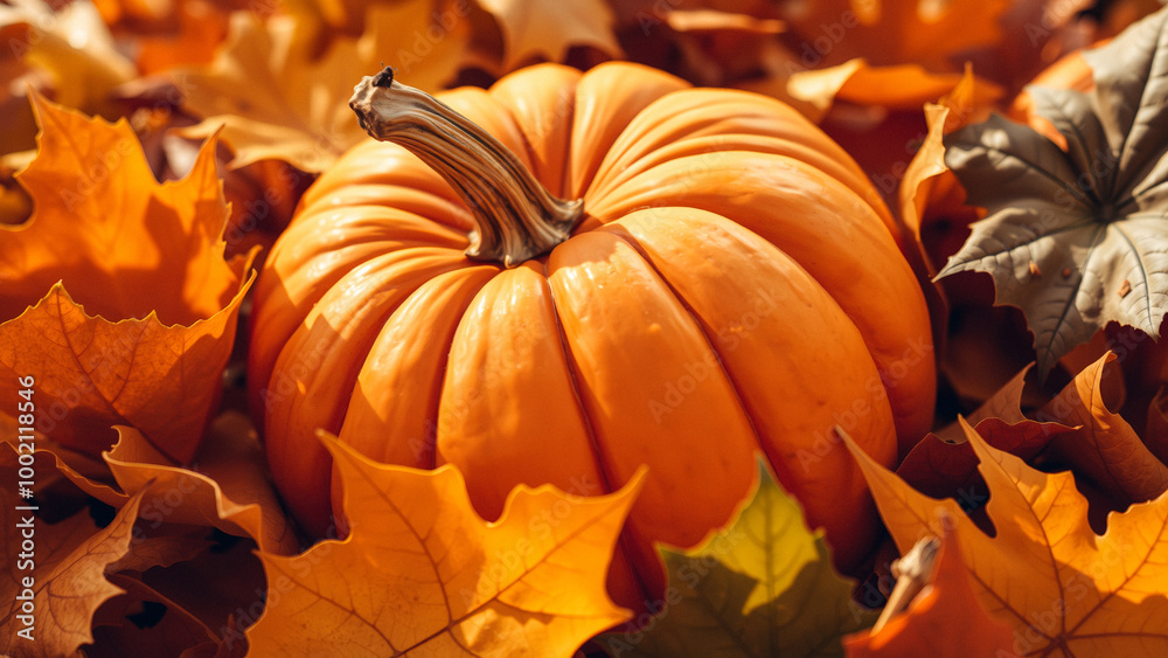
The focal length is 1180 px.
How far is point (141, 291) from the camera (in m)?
0.481
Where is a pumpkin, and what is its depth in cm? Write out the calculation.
Pixel: (595, 306)
Opposite edges: (258, 283), (926, 334)
Span in pixels = sqrt((926 - 258)**2 + (334 - 283)**2) = 670 px
Real span ~ 23.9 cm
Depth = focal length * real span / span in pixels = 1180 * 23.9 / 670 = 42.1 cm
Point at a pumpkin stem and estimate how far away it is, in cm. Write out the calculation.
Pixel: (468, 170)
Opposite edges: (363, 78), (555, 244)
Span in pixels = sqrt((555 - 363)**2 + (244 - 78)**2) = 254 px
Real span ~ 9.2 cm
Depth = focal length * real span / span in pixels = 1180 * 9.2 / 254 = 42.7 cm
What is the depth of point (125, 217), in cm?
47.6
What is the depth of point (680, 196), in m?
0.434
